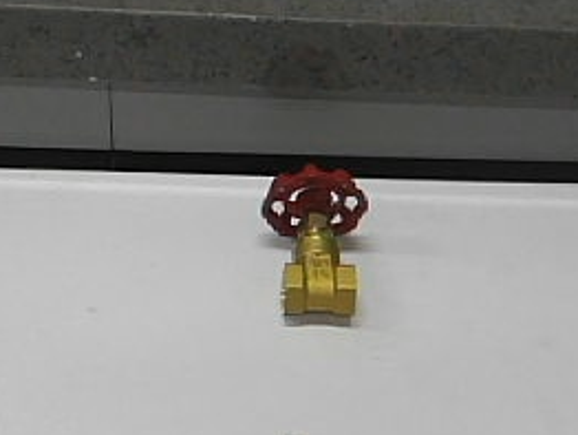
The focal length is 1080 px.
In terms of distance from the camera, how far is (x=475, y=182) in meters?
0.611

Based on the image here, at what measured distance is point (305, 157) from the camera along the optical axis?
1.999ft

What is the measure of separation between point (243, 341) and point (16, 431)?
4.36 inches

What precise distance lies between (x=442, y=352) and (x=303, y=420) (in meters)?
0.079

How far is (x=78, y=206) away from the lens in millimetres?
572

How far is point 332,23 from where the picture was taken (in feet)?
1.787

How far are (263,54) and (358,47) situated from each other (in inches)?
1.89

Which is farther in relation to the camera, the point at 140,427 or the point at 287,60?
the point at 287,60

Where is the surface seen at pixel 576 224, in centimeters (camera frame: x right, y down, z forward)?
(15.4, 0.4, 58.1)

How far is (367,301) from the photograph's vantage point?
1.713ft

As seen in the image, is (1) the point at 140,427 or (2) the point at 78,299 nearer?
(1) the point at 140,427

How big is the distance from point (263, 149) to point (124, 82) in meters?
0.086

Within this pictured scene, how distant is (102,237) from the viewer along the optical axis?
0.552 meters

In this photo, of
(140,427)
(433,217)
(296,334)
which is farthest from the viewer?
(433,217)

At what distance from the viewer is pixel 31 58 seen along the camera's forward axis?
554 millimetres

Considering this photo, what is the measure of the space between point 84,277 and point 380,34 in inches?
7.47

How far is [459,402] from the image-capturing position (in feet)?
1.545

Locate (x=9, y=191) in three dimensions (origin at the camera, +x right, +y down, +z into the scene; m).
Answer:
(-0.149, -0.014, 0.579)

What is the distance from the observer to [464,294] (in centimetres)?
53.0

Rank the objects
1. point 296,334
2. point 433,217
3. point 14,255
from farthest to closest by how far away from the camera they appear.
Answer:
point 433,217 > point 14,255 > point 296,334

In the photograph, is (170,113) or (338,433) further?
(170,113)

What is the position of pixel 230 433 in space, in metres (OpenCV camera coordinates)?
(-0.025, 0.091, 0.448)

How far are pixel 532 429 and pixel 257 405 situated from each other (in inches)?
4.67
